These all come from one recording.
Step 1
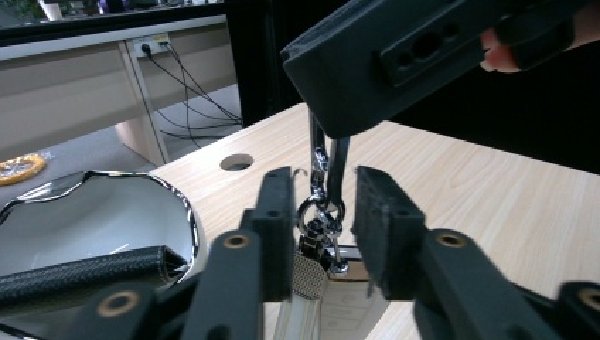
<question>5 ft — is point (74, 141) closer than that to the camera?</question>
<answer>No</answer>
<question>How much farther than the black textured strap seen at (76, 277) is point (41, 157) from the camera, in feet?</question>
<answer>About 5.6 ft</answer>
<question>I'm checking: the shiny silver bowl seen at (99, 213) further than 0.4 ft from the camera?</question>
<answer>Yes</answer>
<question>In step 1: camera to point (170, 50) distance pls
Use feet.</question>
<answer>About 5.0 ft</answer>
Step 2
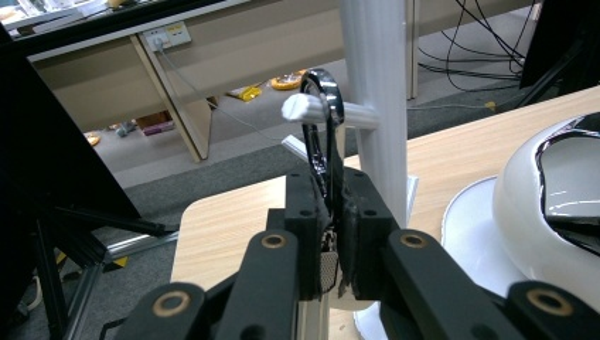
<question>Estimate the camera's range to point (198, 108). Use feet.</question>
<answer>About 5.9 ft</answer>
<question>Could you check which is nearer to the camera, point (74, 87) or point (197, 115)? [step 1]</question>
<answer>Point (74, 87)</answer>
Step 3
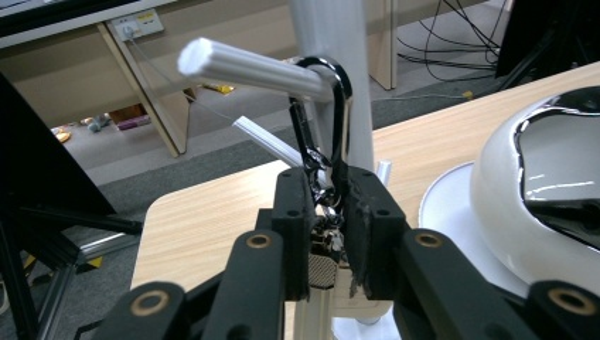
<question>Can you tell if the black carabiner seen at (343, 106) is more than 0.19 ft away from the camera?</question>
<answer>Yes</answer>
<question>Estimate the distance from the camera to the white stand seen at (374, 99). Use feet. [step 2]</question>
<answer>About 0.3 ft</answer>
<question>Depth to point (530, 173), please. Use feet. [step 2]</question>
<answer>About 0.6 ft</answer>
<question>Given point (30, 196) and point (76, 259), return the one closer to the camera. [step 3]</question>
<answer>Point (30, 196)</answer>
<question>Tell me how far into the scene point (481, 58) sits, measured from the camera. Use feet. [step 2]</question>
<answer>About 5.9 ft</answer>
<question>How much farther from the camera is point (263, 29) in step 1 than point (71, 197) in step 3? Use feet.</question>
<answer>0.9 ft</answer>
